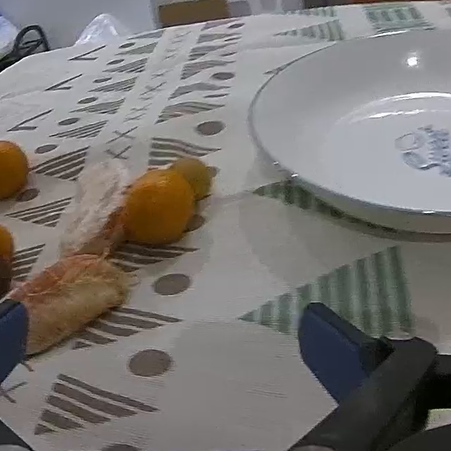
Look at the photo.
How wide is the large orange at [160, 198], for grasping purposes, in cm?
3.6
I want to know how far the white plate at [417, 129] is from the large orange at [160, 198]. Use cm.
16.9
Along the viewing direction, how far away is the white plate at [417, 129], in cm?
29.9
